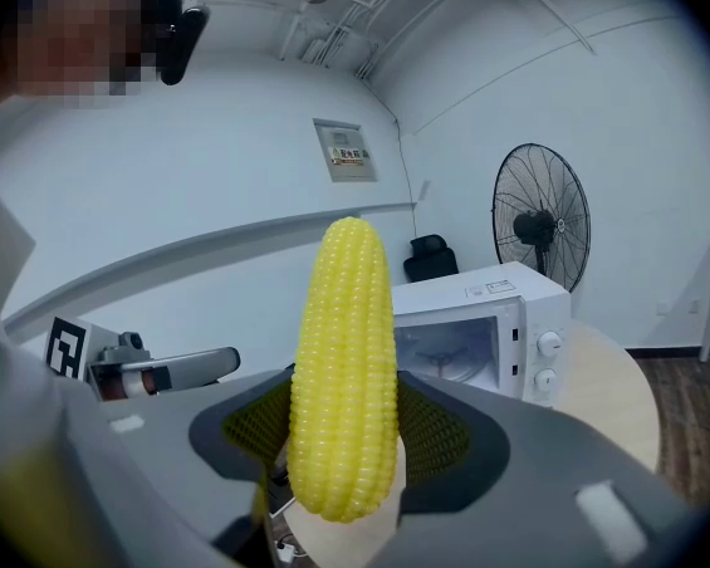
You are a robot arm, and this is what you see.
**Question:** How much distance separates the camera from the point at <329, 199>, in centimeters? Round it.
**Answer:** 115 centimeters

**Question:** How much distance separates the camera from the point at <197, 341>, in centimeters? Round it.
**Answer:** 82 centimeters

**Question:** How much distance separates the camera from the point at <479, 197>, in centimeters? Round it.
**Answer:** 125 centimeters

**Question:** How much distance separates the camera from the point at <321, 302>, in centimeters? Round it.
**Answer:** 9 centimeters

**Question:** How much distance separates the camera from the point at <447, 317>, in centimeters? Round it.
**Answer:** 33 centimeters

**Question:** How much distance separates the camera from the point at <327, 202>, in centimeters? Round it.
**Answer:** 114 centimeters

